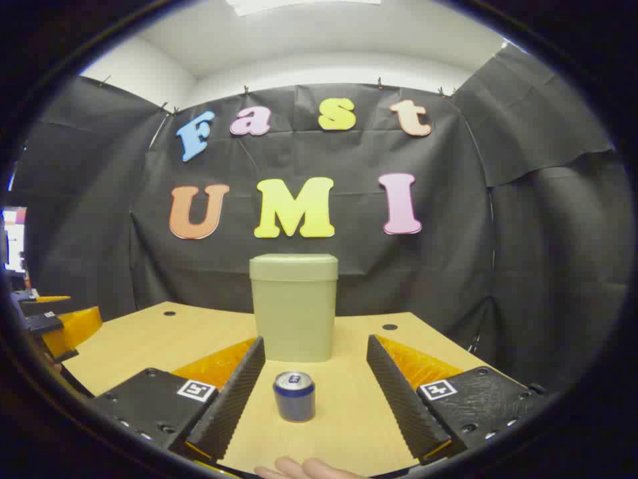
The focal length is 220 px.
- How much is the distance from the can at (294, 396) to the spot at pixel (407, 228)?
- About 31 inches, straight-line.
- Estimate the true distance between the desk at (155, 342) and the spot at pixel (302, 153).
- I get 41 inches.
- What is the depth value of the spot at pixel (302, 153)?
- I'd estimate 37 inches.
- Is it more than 68 inches from the camera to the spot at pixel (280, 115)? Reply YES or NO.
- NO
